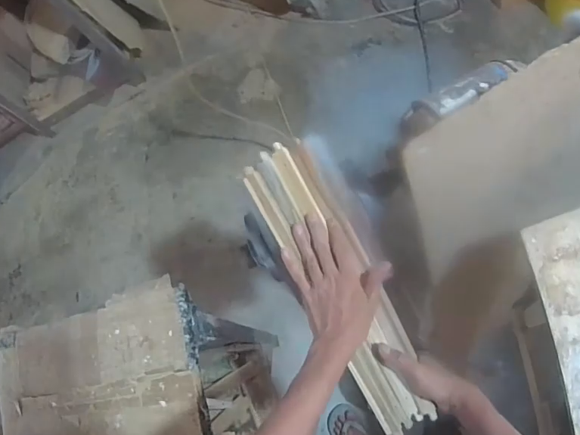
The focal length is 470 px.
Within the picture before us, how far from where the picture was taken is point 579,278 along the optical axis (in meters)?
0.599

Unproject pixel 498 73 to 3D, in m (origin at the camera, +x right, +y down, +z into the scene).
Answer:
(0.334, -0.227, 0.662)

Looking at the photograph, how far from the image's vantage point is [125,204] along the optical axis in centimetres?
193.4

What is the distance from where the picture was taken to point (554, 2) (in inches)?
58.45

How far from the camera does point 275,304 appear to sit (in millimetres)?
1620

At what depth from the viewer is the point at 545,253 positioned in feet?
2.040

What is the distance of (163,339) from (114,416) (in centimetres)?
19.9

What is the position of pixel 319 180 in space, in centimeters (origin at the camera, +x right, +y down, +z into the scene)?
(4.3, -5.3, 66.4)

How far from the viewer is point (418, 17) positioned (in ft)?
6.016

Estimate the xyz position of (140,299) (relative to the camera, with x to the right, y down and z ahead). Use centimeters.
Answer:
(-29.9, 16.5, 89.3)

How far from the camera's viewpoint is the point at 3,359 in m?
0.950

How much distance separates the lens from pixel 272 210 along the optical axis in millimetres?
642

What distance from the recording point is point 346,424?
134.7 centimetres
